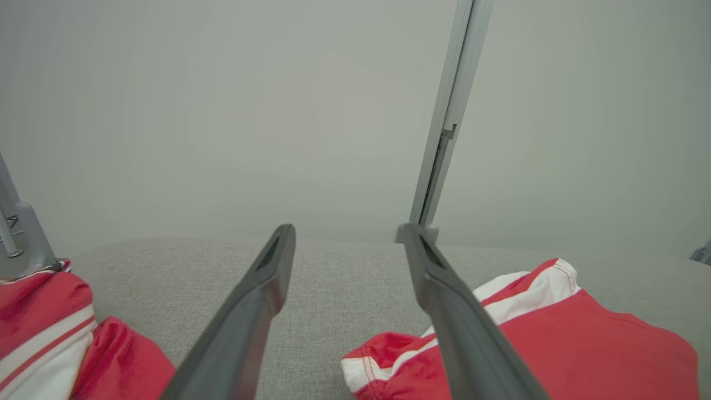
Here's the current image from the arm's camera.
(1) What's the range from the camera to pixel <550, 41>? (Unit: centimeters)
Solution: It's roughly 56.3 cm from the lens.
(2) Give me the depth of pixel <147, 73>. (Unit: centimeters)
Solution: 52.6 cm or so.
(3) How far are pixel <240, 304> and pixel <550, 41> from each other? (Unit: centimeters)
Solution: About 76.7 cm apart.
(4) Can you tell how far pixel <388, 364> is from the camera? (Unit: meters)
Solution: I'd say 0.174 m.
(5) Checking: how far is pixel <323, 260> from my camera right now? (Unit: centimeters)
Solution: Maybe 34.9 cm.
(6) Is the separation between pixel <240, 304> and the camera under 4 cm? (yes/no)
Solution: no
